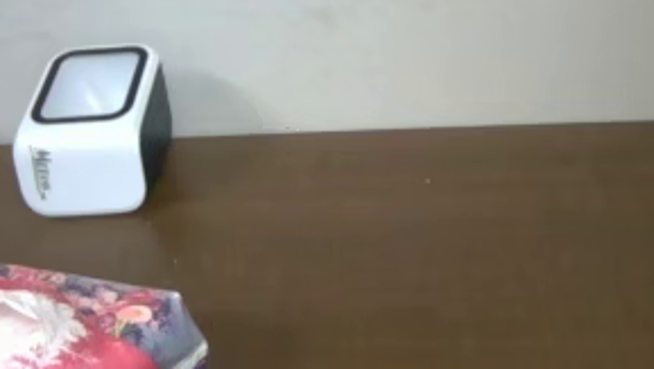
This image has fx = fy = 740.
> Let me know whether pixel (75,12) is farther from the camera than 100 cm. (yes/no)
No
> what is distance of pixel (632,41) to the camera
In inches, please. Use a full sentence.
From the lens, pixel (632,41) is about 22.8 in away.
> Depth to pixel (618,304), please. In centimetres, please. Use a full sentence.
Measured from the camera, pixel (618,304) is 38.6 cm away.
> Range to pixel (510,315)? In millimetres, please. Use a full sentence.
Seen from the camera, pixel (510,315) lies at a depth of 388 mm.
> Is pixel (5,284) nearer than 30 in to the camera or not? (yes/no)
Yes
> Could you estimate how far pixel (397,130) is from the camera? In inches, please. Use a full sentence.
The z-distance from the camera to pixel (397,130) is 25.0 in.
